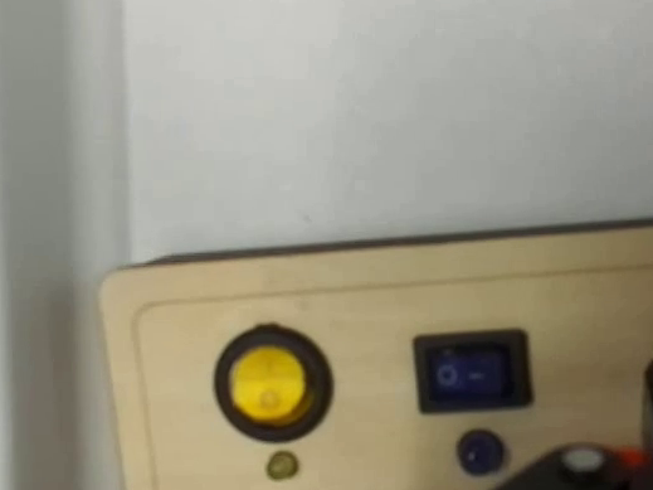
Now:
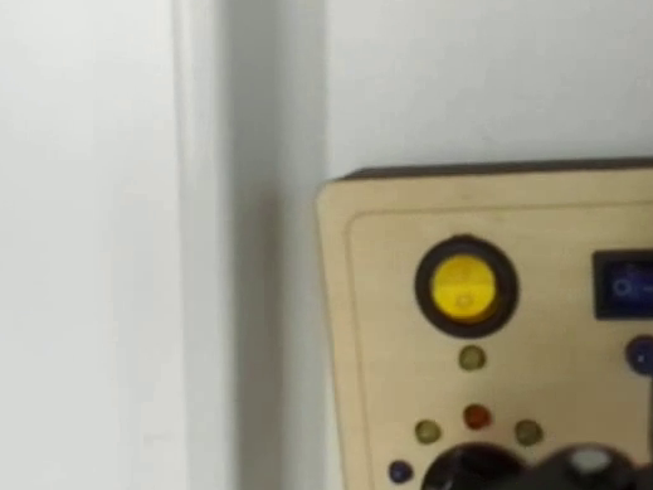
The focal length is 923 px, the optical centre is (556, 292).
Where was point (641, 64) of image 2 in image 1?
[471, 134]
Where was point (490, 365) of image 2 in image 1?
[303, 473]
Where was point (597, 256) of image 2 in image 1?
[418, 342]
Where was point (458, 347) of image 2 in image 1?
[266, 453]
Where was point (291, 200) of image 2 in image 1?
[82, 298]
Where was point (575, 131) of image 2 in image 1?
[404, 208]
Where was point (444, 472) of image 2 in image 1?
out of view
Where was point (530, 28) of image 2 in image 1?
[349, 98]
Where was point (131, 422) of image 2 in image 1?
out of view
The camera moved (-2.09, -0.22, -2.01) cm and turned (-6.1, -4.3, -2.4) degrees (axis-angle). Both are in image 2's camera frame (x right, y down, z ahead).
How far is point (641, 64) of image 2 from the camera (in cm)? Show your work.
In image 1: (471, 134)
Lens distortion: small
Corrected for the turn = (471, 134) rotated by (6.1, 4.3, 2.4) degrees = (548, 29)
Shift in x = 548 - 641 = -93 px
Pixels from centre = 548 - 556 = -8 px
Depth = (focal length × move right - pixels from centre × move ahead) / shift = (923 × (-2.09) - (-8) × (-2.01)) / (-93) = (-1929.07 - 16.08) / (-93) = -1945.15 / (-93) = 20.9 cm
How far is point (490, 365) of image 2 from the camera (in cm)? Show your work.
In image 1: (303, 473)
Lens distortion: small
Corrected for the turn = (303, 473) rotated by (6.1, 4.3, 2.4) degrees = (374, 361)
Shift in x = 374 - 490 = -116 px
Pixels from centre = 374 - 556 = -182 px
Depth = (focal length × move right - pixels from centre × move ahead) / shift = (923 × (-2.09) - (-182) × (-2.01)) / (-116) = (-1929.07 - 365.82) / (-116) = -2294.89 / (-116) = 19.8 cm
